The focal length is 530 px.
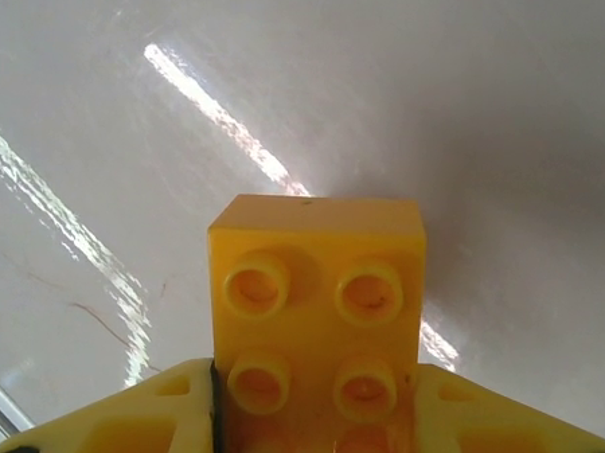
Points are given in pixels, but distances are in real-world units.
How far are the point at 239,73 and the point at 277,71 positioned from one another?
1.0 cm

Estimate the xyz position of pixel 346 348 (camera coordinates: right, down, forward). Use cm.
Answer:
(0.7, 1.8, 7.9)

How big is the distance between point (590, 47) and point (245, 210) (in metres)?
0.08

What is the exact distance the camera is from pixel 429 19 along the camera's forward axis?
11.5cm

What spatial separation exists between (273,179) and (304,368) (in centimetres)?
7.0

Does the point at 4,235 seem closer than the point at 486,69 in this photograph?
No

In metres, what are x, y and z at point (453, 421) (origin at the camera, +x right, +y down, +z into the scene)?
(0.020, 0.026, 0.072)

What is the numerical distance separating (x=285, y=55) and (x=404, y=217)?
0.06 m

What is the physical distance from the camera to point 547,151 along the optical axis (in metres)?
0.12

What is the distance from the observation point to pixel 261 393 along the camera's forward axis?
8.2 cm

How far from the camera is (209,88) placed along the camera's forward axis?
0.456 ft

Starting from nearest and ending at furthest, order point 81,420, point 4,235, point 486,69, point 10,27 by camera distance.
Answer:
point 81,420
point 486,69
point 10,27
point 4,235

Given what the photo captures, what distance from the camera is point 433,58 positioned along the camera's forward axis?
11.8 centimetres

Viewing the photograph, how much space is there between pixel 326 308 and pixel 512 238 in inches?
2.66

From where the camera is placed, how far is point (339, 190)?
0.14 m

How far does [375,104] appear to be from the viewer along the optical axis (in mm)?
126

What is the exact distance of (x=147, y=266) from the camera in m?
0.17

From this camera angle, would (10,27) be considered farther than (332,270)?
Yes

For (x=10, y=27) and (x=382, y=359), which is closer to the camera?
(x=382, y=359)

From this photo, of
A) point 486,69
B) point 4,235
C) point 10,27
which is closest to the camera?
point 486,69

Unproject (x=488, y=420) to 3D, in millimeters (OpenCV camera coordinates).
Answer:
(25, 26, 72)

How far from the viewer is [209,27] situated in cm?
13.3

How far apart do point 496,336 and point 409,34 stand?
78 millimetres
